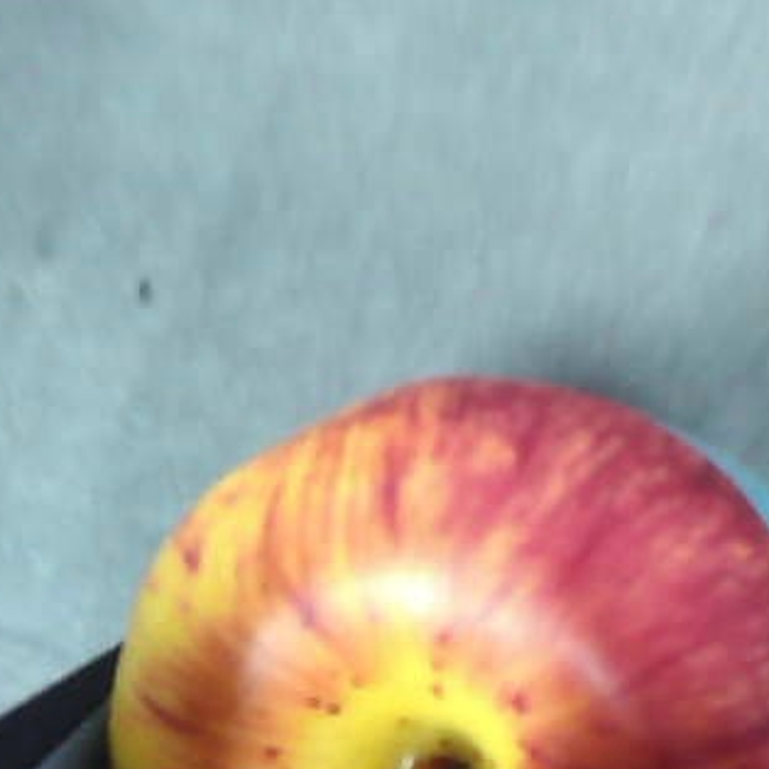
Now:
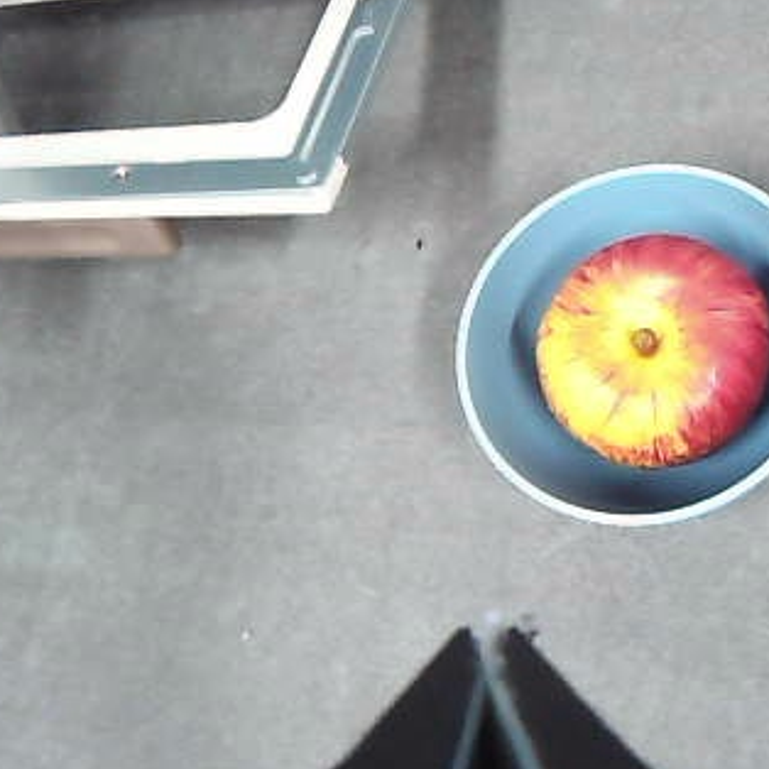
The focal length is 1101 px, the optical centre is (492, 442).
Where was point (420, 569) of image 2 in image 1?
out of view
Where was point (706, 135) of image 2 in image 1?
[703, 282]
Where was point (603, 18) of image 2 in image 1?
out of view
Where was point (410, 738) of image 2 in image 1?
on the gripper
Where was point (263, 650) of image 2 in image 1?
out of view
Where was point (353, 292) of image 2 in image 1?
out of view
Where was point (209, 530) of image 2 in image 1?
out of view
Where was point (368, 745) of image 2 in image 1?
on the gripper
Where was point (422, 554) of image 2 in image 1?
out of view
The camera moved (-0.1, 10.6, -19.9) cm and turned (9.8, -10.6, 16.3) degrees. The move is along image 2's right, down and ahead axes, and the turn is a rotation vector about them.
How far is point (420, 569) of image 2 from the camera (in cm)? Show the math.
In image 1: out of view, so can't triangulate
Estimated depth ≈ 41.1 cm
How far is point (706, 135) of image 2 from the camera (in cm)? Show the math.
In image 1: (703, 282)
Lens distortion: small
Corrected for the turn = (703, 282) rotated by (-9.8, 10.6, -16.3) degrees = (888, 382)
Parallax in y = 382 − 135 = 247 px
Pixels from centre = 382 − 442 = -60 px
Depth = (focal length × move down − pixels from centre × move ahead) / parallax = (1101 × 10.6 − (-60) × (-19.9)) / 247 = (11670.6 − 1194) / 247 = 10476.6 / 247 = 42.4 cm
